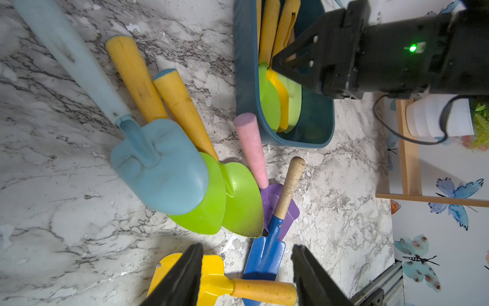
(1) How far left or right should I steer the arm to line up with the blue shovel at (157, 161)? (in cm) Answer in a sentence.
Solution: Relative to the jaws, the side-to-side position of the blue shovel at (157, 161) is 8.2 centimeters left.
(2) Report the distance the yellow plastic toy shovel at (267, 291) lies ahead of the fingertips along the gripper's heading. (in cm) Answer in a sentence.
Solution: The remaining forward travel before the fingers are even with the yellow plastic toy shovel at (267, 291) is 6.3 centimeters.
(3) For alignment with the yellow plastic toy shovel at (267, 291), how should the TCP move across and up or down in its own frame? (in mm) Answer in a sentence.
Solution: The in-plane displacement from the gripper axis to the yellow plastic toy shovel at (267, 291) amounts to 27 millimeters right and 161 millimeters down.
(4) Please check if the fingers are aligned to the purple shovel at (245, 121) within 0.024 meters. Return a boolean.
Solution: false
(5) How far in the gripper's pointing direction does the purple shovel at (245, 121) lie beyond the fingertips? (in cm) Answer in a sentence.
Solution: Ignoring sideways offset, the purple shovel at (245, 121) is ahead of the fingertips along the gripper's axis by 11.4 centimeters.
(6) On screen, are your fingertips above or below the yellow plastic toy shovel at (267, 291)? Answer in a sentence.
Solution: In the photo, the fingertips are above the yellow plastic toy shovel at (267, 291).
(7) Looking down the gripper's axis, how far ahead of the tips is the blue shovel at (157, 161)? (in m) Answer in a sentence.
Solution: Along the tool axis, the blue shovel at (157, 161) sits beyond the tool tip by 0.076 meters.
